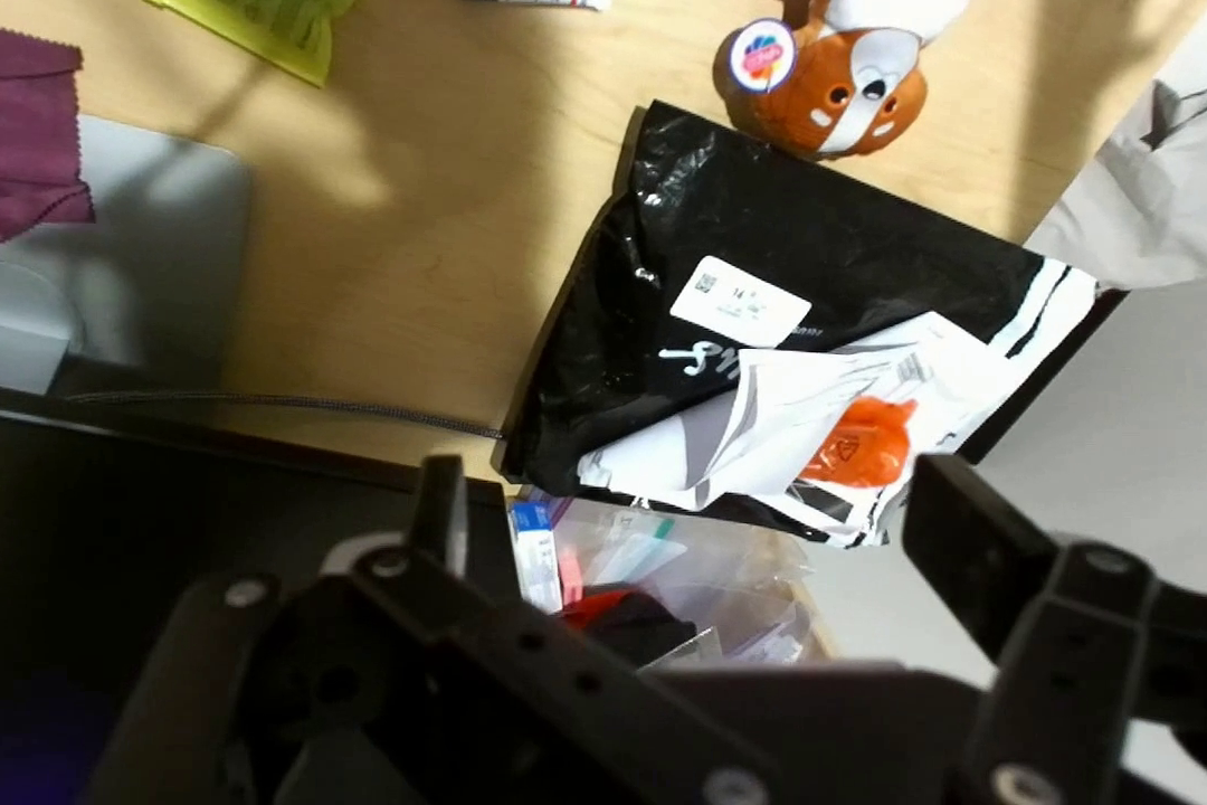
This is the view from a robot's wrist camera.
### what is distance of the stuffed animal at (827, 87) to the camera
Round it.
approx. 45 centimetres

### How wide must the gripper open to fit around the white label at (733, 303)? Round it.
approx. 4 centimetres

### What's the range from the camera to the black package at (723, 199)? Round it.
approx. 50 centimetres

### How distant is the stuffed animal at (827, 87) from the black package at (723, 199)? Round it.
approx. 9 centimetres

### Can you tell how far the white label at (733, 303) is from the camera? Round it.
approx. 54 centimetres

